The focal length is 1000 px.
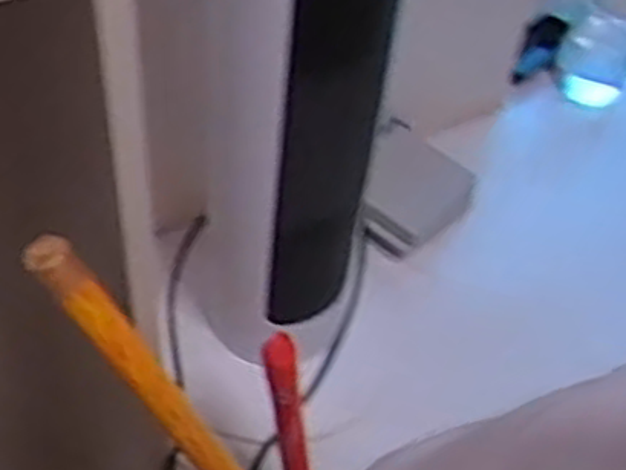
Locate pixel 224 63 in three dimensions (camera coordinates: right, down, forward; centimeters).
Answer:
(-5.7, -11.0, 64.4)

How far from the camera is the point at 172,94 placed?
2.234 feet

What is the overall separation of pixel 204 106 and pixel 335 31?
103mm

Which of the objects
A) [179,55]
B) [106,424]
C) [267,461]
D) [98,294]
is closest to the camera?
[98,294]

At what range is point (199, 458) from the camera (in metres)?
0.699

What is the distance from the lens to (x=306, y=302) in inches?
30.35

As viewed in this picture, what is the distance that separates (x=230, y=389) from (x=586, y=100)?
485 millimetres

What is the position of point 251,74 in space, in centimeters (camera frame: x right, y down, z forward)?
(-3.9, -10.3, 64.8)

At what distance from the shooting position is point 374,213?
0.921 metres

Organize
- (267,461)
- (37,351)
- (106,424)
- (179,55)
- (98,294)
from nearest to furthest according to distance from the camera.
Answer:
(98,294)
(179,55)
(267,461)
(37,351)
(106,424)

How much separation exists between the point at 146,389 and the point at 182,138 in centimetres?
18.3

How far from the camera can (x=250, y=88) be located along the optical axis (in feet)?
2.169

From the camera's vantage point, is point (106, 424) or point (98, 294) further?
point (106, 424)

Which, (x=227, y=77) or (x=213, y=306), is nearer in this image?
(x=227, y=77)

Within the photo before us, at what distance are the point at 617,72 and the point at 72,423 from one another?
2.657 ft

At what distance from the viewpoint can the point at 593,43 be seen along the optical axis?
3.448 feet

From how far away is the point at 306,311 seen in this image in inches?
30.61

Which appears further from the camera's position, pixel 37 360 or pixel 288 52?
pixel 37 360

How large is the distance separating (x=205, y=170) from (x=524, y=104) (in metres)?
0.413

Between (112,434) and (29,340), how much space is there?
0.870 feet

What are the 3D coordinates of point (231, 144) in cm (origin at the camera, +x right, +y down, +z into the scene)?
(-5.8, -6.4, 71.3)

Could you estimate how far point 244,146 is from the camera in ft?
2.348

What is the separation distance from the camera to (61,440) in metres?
1.348
